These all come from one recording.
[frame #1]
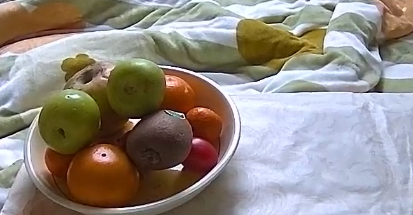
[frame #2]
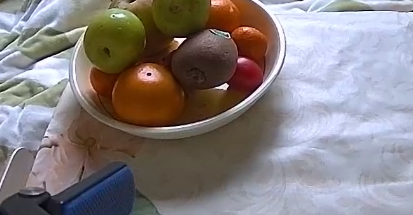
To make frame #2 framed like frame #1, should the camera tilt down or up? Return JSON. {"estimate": "up"}
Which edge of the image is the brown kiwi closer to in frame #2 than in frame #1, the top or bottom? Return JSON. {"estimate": "top"}
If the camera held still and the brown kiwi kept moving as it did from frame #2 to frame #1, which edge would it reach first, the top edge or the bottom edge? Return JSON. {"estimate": "the bottom edge"}
